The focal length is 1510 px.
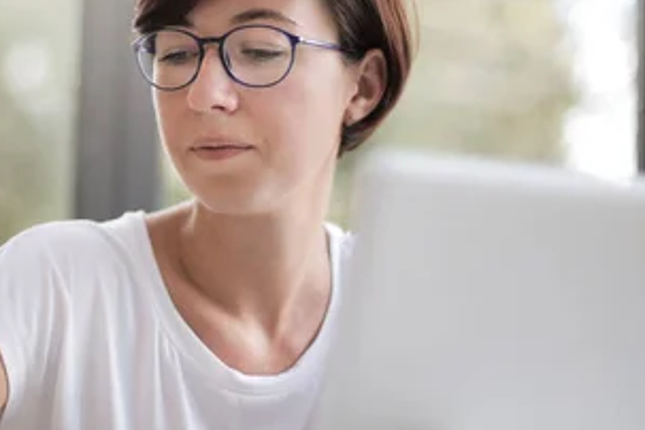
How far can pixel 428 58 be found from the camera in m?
2.85

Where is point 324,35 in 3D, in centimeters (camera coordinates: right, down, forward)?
(0, -19, 159)

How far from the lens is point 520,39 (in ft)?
9.46

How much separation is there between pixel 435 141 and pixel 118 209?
2.21ft

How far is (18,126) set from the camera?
280 centimetres

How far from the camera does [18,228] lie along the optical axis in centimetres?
280

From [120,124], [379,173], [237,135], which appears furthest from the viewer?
[120,124]

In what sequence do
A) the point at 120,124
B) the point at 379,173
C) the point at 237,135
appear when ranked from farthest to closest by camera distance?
the point at 120,124 > the point at 237,135 > the point at 379,173

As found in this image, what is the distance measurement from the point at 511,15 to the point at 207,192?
149 cm

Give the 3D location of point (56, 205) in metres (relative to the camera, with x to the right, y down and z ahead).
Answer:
(-0.50, -0.02, 2.79)

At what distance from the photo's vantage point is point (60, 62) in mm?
2760

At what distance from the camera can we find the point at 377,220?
0.80 m

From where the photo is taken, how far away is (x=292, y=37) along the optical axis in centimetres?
153

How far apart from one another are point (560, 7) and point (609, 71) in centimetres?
16

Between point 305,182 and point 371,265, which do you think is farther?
point 305,182

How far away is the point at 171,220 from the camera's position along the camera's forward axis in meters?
1.71

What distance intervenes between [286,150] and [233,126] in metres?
0.07

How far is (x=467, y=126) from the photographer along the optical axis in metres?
2.88

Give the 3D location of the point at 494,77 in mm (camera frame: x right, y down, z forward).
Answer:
(326, -260, 2882)

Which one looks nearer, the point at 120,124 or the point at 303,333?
the point at 303,333

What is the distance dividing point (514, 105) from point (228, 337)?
1.39 m

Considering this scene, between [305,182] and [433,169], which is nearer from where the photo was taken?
[433,169]

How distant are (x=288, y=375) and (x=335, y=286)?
0.57 ft
